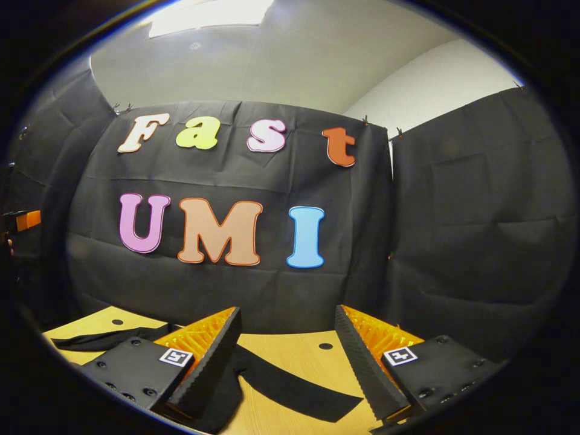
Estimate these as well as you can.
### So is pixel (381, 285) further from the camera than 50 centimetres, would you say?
yes

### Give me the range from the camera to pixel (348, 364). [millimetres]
471 millimetres

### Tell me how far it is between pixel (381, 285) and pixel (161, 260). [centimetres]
108.6 centimetres

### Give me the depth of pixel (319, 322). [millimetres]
766 millimetres

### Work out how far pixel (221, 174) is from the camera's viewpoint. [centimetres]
88.2 centimetres

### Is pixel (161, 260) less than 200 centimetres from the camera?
yes

